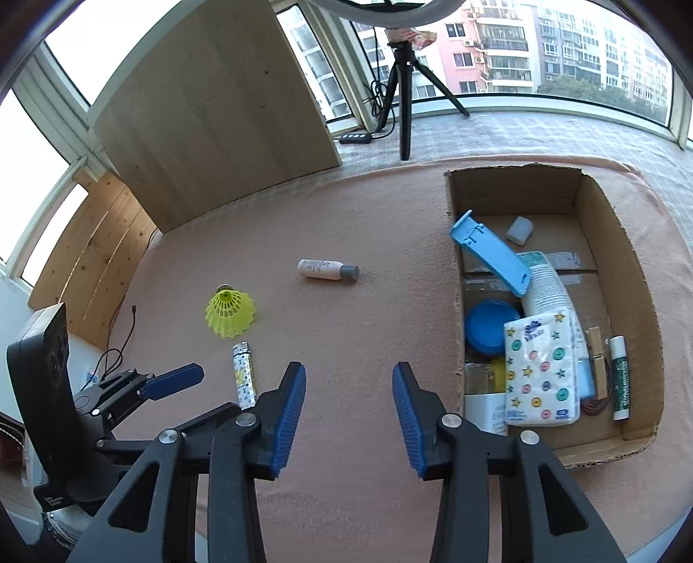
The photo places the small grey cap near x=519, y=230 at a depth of 221 millimeters.
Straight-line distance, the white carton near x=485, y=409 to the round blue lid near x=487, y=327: 71 millimeters.
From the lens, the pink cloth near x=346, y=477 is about 194 millimeters away.
